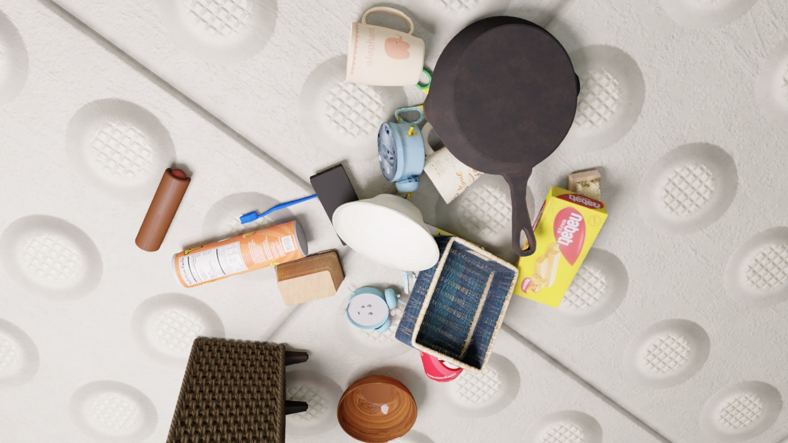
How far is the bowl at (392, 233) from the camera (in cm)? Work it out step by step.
Edges: (333, 213), (439, 256)
True span across the line of sight ≈ 17.9 cm
Span in pixels = √((439 - 333)² + (256 - 213)²) = 114 px
Focal length ≈ 560 px
Depth = focal length × true span / span in pixels = 560 × 17.9 / 114 = 87.9 cm
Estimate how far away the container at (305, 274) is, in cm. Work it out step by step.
Edges: (278, 288), (343, 269)
True span across the line of sight ≈ 11.3 cm
Span in pixels = √((343 - 278)² + (288 - 269)²) = 68 px
Depth = focal length × true span / span in pixels = 560 × 11.3 / 68 = 93.1 cm
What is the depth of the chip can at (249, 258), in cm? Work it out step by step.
Edges: (176, 272), (305, 236)
True span across the line of sight ≈ 22.1 cm
Span in pixels = √((305 - 176)² + (272 - 236)²) = 134 px
Depth = focal length × true span / span in pixels = 560 × 22.1 / 134 = 92.4 cm
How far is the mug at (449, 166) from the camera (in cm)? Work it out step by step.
Edges: (421, 128), (477, 179)
True span across the line of sight ≈ 11.6 cm
Span in pixels = √((477 - 421)² + (179 - 128)²) = 76 px
Depth = focal length × true span / span in pixels = 560 × 11.6 / 76 = 85.5 cm
